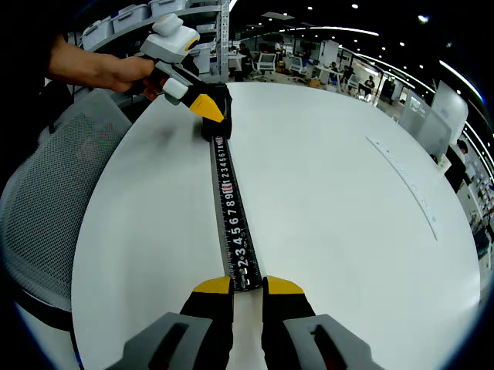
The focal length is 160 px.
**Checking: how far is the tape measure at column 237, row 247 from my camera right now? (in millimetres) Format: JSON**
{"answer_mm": 124}

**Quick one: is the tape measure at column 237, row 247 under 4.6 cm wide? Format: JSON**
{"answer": true}

